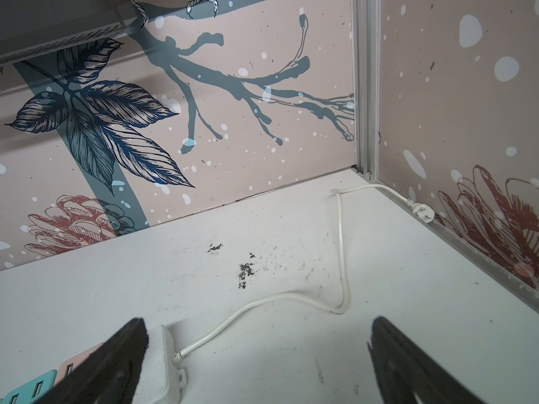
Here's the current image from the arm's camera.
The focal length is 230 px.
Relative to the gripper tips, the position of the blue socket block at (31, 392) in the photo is lower.
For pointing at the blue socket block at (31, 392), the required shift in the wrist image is down.
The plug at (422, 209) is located 43.0 centimetres from the end effector's fingertips.
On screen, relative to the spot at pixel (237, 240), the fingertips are lower.
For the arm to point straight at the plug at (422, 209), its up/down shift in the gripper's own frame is 11.2 centimetres down.
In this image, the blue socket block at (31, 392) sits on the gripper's left.
